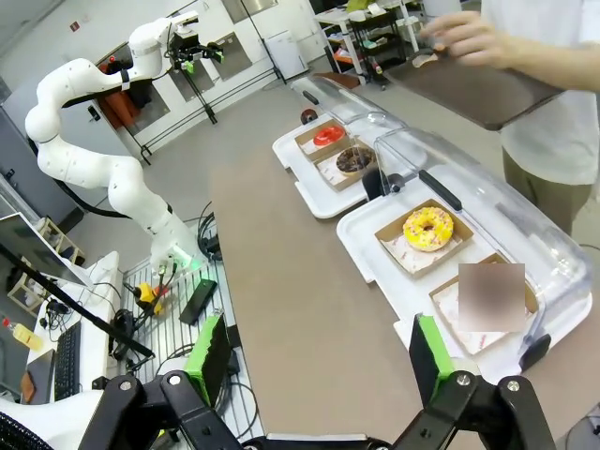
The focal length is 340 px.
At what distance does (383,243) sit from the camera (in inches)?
25.40

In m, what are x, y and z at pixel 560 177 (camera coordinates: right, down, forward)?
(0.535, -0.113, 0.547)

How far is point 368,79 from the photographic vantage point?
318.0cm

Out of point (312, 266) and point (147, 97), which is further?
point (147, 97)

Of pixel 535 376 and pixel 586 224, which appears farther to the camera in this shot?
pixel 586 224

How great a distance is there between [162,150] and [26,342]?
342.4 cm

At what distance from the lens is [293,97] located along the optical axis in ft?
11.244

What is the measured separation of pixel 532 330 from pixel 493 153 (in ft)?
6.312

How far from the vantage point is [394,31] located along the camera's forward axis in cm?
274.4

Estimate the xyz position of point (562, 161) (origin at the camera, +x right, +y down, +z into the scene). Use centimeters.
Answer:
(52.1, -14.1, 52.2)

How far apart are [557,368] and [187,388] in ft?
1.708

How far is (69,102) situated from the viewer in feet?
2.526

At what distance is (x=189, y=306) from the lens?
95.4 cm

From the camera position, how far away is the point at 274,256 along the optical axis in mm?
764

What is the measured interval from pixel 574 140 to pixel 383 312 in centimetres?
49.4

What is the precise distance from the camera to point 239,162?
1131 millimetres

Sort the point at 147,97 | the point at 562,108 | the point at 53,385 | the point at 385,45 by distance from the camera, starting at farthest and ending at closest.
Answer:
the point at 147,97, the point at 385,45, the point at 53,385, the point at 562,108

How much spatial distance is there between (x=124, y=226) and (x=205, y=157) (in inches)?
42.34

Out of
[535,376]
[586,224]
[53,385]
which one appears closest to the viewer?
[535,376]

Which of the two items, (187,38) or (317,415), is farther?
(187,38)

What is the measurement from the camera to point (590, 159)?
475mm

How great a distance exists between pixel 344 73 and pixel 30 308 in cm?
402.4

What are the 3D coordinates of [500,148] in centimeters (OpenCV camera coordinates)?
(129.6, -54.3, 188.8)
